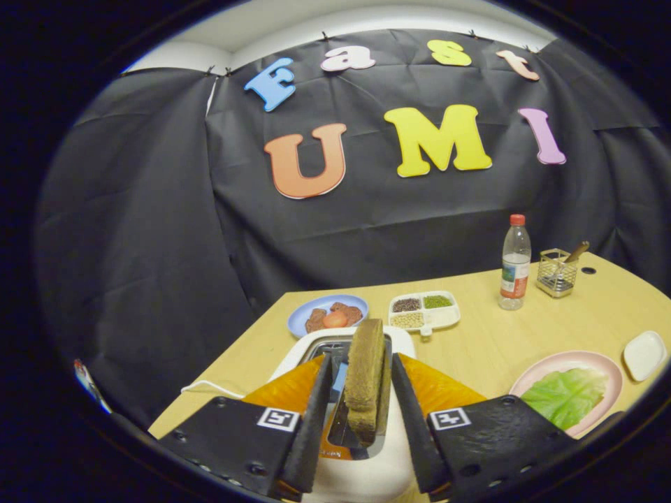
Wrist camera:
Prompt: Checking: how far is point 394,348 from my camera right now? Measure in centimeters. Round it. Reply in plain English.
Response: About 17 centimetres from the camera.

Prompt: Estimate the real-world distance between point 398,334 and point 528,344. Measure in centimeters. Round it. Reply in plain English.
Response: About 30 centimetres.

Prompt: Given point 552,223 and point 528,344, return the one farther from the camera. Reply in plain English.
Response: It would be point 552,223.

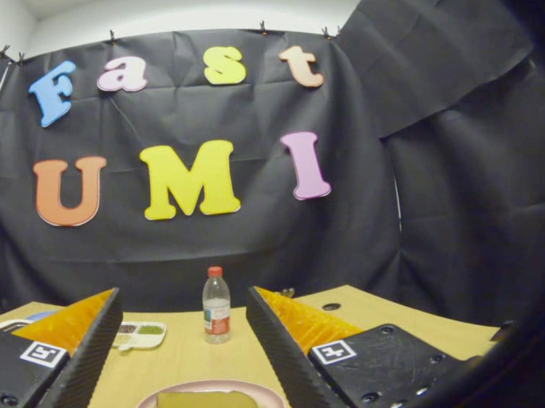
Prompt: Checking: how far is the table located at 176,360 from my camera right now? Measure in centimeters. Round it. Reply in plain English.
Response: About 44 centimetres from the camera.

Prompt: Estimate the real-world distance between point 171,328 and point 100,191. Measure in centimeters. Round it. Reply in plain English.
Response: About 62 centimetres.

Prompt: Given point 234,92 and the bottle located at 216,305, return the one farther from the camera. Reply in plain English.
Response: It would be point 234,92.

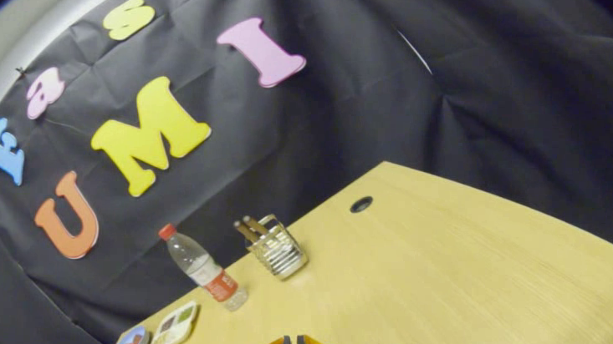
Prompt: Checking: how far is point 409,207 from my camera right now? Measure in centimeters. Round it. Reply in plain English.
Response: About 47 centimetres from the camera.

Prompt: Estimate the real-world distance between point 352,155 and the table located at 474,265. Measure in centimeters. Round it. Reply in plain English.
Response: About 65 centimetres.

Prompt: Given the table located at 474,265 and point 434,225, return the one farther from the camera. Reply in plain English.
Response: It would be point 434,225.

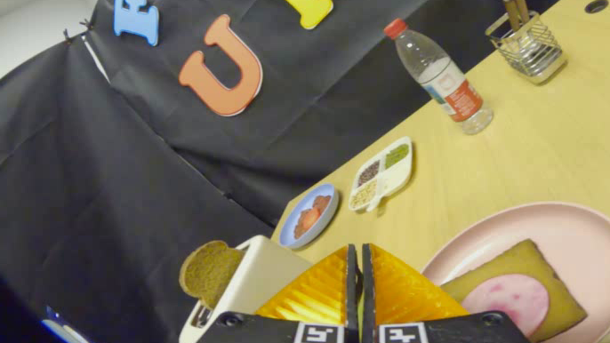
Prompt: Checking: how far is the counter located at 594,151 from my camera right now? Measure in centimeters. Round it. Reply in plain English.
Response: About 18 centimetres from the camera.

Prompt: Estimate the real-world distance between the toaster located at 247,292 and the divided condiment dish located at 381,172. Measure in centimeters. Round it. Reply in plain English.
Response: About 40 centimetres.

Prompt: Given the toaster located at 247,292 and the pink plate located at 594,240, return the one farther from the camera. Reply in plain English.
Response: It would be the toaster.

